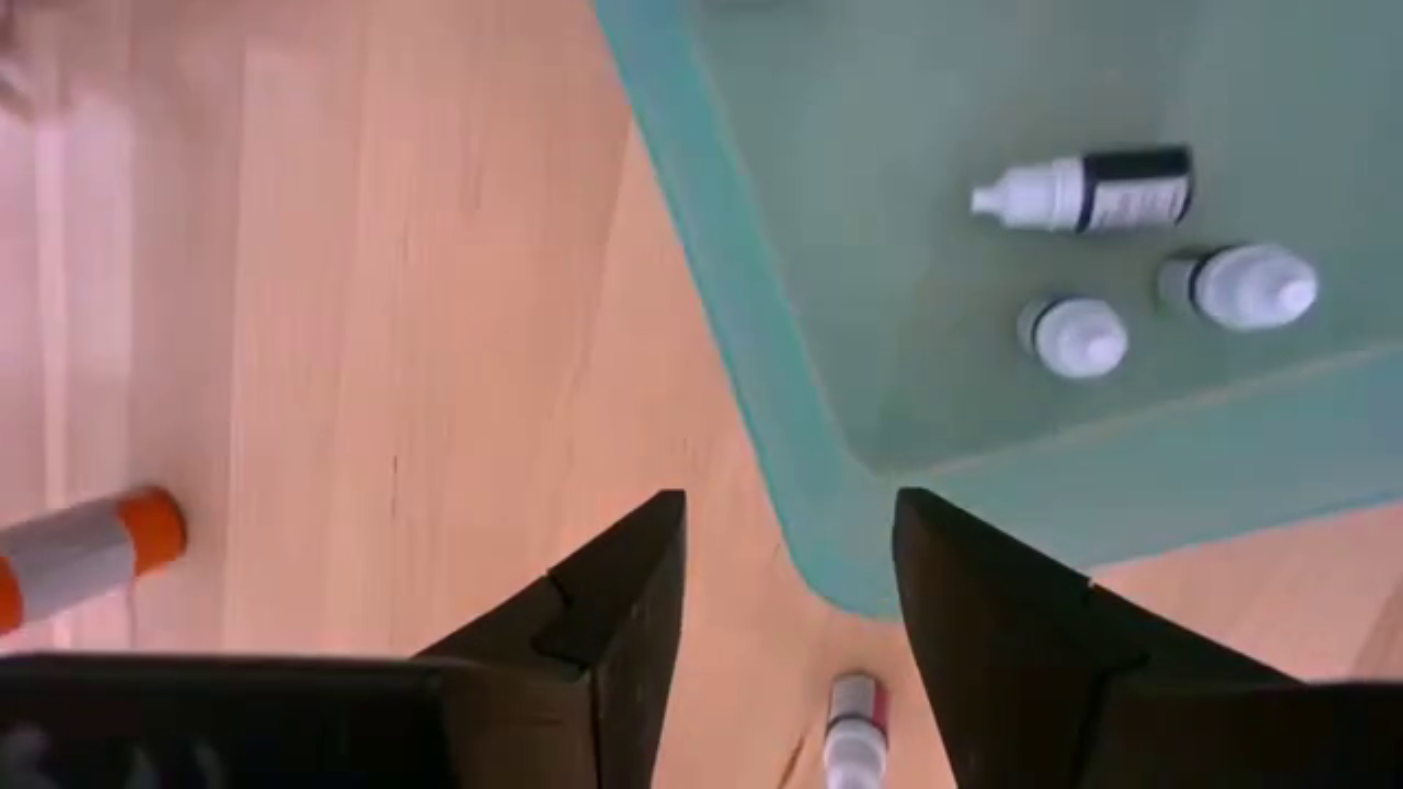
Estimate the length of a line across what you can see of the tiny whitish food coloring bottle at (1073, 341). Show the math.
Actual span ≈ 1.8 cm
Edges: (1073, 299), (1073, 378)
Span in the image = 378 − 299 = 79 px
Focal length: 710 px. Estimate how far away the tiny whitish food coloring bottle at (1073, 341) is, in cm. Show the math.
Distance from the camera = focal length × actual span ÷ span in the image = 710 × 1.8 ÷ 79 = 16.2 cm
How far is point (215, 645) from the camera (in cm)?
29.0
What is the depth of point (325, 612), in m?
0.273
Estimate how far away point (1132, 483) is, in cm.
19.7
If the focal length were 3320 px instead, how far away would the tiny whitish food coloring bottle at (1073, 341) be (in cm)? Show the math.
Distance from the camera = focal length × actual span ÷ span in the image = 3320 × 1.8 ÷ 79 = 75.6 cm
